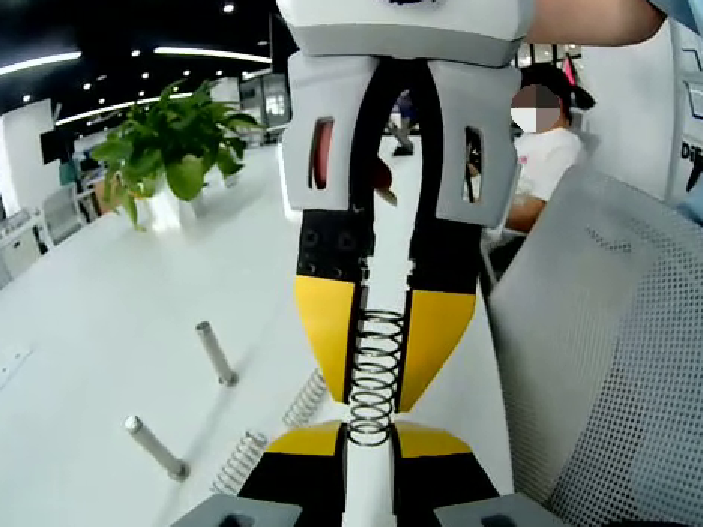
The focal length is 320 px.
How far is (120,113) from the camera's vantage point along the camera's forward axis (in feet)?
14.096

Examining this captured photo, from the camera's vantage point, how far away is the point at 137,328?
30.2cm

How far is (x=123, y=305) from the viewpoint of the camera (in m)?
0.349

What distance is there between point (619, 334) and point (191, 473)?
29.1cm

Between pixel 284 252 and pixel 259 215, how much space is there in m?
0.202

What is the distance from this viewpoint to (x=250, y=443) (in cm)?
17.2

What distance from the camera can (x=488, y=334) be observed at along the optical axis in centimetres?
25.3

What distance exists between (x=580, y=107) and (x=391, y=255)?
102.2 centimetres

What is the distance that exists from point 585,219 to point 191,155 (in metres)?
0.602

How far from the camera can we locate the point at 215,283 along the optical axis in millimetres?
375

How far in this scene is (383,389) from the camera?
0.349ft

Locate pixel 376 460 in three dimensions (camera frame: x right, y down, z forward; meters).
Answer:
(0.014, 0.118, 0.165)

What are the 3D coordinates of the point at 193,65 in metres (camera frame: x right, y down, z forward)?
(-2.900, -3.689, 4.486)

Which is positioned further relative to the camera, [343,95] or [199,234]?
[199,234]

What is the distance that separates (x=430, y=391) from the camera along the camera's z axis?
0.685ft

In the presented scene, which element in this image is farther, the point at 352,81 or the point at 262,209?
the point at 262,209

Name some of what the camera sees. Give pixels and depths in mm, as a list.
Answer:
- spring (374, 371): 107 mm

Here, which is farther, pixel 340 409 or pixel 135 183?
pixel 135 183
